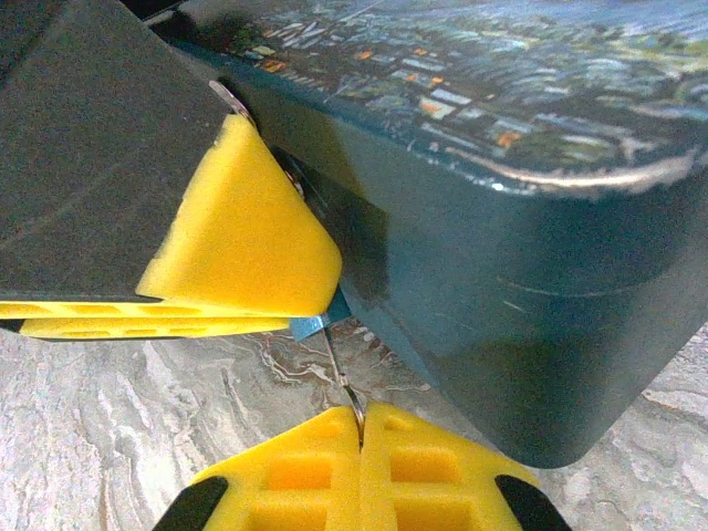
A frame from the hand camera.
Q: Which is closer: point <284, 233>, the box at <498, 254>?
A: box at <498, 254>
Q: How far is the table at <133, 420> to the key at <342, 378> in cm?
A: 8.5
Q: Is the gap between the camera and the key at <342, 378> smaller than 6.7 centimetres? Answer yes or no.
A: no
Q: At what distance from the camera does the table at <133, 420> appear in cm?
A: 16.3
Q: Please identify which of point <90, 267> and the padlock at <314, 329> is nearest the camera.
A: point <90, 267>
Q: Now determine: point <414, 186> or point <517, 426>, which is farther from the camera?
A: point <517, 426>
Q: Need depth of point <103, 91> from the camera. Give it in cm.
A: 6.7
Q: Could you estimate how far point <561, 352> is from the camera in cm?
A: 6.7
